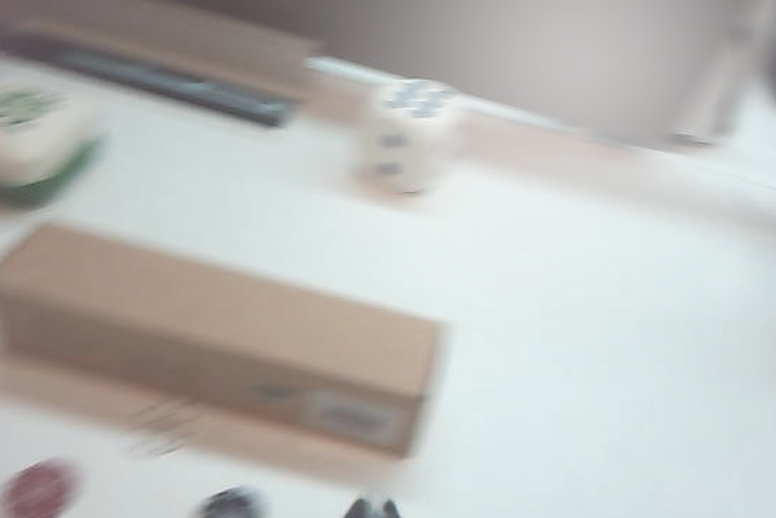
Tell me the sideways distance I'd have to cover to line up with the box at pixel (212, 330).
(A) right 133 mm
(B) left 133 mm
(B) left 133 mm
